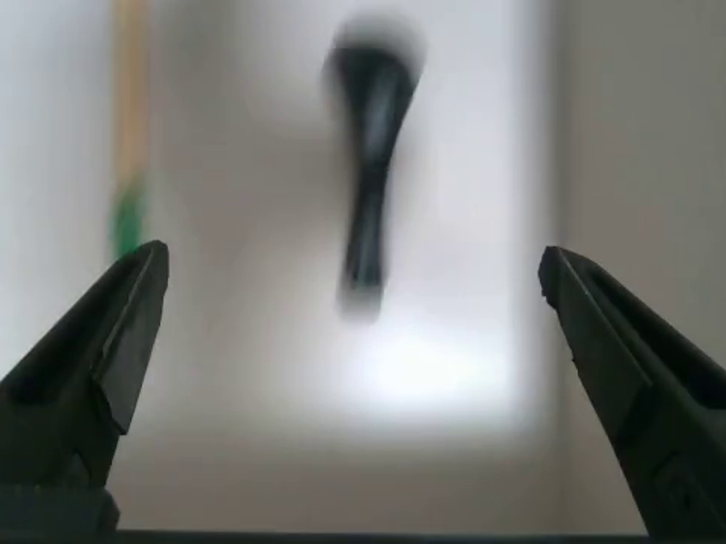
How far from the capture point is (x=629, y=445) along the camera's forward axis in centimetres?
9.6

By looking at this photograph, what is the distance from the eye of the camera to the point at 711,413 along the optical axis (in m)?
0.081

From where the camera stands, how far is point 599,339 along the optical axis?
0.102 metres

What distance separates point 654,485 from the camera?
0.089 meters

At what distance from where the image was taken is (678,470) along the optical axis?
0.084 meters
